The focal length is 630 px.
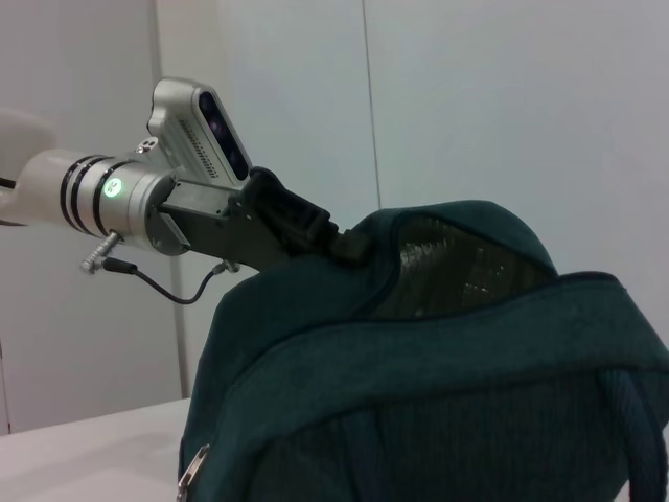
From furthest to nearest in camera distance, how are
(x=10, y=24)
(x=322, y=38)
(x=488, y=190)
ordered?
(x=10, y=24) → (x=322, y=38) → (x=488, y=190)

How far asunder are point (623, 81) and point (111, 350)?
1145 millimetres

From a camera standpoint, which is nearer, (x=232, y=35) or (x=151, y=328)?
(x=232, y=35)

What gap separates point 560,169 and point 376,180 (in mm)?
225

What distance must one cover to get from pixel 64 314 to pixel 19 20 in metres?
0.576

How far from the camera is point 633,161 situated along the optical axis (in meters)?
0.437

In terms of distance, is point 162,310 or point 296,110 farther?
point 162,310

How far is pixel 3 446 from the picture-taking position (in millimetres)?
648

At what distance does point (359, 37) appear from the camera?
670mm

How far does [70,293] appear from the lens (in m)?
1.273

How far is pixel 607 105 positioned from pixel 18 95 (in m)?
1.152

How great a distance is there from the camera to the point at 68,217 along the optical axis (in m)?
0.428

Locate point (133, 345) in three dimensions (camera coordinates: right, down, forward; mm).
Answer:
(-433, 192, 1325)

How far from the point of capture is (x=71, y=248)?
4.161ft

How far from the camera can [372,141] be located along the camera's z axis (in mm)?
669

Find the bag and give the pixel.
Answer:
(439,397)

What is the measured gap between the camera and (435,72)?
58.1cm

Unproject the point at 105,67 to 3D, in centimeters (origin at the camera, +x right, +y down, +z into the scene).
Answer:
(-47.7, -37.5, 128.8)
